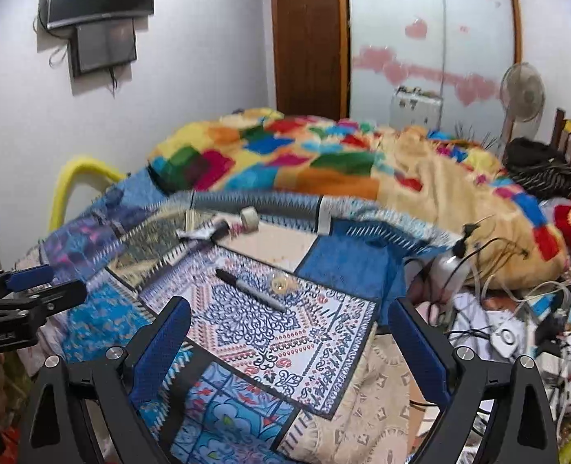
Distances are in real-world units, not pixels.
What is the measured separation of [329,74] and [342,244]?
2.532 meters

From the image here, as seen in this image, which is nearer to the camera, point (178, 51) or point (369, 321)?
point (369, 321)

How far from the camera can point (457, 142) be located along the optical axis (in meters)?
0.928

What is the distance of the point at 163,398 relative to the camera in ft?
0.802

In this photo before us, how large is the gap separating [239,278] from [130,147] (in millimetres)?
1348

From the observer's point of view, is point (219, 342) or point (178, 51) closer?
point (219, 342)

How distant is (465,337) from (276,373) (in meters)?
0.332

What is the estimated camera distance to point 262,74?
2424 mm

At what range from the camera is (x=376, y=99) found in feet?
5.686

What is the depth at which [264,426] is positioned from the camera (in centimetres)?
20.2

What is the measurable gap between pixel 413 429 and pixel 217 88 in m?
2.313

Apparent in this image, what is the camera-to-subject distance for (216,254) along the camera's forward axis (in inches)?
16.51

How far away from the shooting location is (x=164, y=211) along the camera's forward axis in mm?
561

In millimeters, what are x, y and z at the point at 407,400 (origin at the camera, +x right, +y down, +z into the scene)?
(162, 224, 250)

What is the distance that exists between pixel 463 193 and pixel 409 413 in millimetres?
491

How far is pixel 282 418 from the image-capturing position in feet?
0.685

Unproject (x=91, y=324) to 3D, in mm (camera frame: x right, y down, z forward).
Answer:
(-314, 149, 298)

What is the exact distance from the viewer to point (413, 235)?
429 mm

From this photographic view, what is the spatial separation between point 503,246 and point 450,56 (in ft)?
6.040

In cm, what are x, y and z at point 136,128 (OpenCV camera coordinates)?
(-90.4, -62.5, 123.7)

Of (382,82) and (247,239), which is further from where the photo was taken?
(382,82)

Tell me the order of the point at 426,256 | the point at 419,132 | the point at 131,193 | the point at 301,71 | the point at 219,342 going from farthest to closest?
the point at 301,71
the point at 419,132
the point at 131,193
the point at 426,256
the point at 219,342

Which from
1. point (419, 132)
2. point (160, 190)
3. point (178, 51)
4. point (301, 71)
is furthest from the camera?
point (301, 71)
